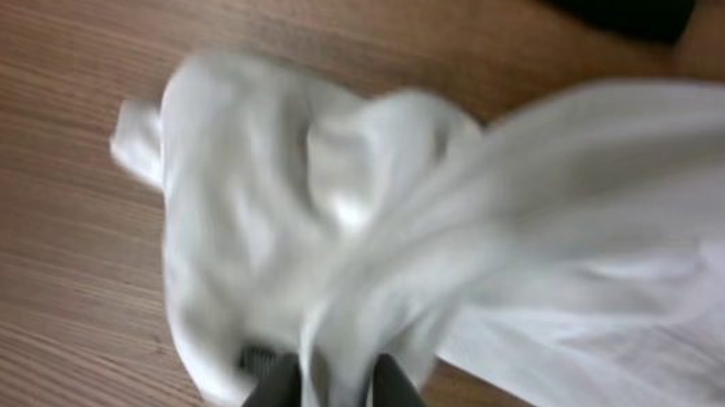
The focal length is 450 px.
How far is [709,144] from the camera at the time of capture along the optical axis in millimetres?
161

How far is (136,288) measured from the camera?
0.208 metres

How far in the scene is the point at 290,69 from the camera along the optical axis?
0.575 ft

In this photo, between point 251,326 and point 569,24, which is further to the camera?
point 251,326

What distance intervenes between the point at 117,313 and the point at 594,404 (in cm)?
22.1

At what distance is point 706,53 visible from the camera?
16.1 centimetres

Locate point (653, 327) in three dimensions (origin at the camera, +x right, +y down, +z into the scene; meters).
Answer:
(0.111, 0.048, 0.175)

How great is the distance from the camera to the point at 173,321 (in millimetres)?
193

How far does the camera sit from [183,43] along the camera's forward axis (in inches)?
6.99

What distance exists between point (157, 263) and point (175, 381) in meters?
0.064

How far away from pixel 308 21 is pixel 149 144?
0.084 meters

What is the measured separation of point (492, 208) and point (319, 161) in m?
0.068

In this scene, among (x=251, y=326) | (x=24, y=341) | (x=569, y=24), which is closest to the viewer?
(x=569, y=24)

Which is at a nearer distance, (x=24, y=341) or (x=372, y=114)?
(x=372, y=114)

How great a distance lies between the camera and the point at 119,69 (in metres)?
0.183

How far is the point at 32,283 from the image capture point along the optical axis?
213 millimetres

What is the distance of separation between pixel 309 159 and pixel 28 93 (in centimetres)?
13.0

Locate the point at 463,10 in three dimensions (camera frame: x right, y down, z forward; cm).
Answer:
(3.6, -6.9, 16.5)

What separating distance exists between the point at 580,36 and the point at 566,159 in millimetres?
44

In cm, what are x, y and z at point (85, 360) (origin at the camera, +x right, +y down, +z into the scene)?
(-14.3, 8.1, 22.2)

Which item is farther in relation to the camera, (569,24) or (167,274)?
(167,274)

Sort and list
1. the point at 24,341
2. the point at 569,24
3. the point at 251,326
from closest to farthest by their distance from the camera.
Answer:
the point at 569,24 → the point at 251,326 → the point at 24,341

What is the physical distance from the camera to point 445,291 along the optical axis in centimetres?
17.3
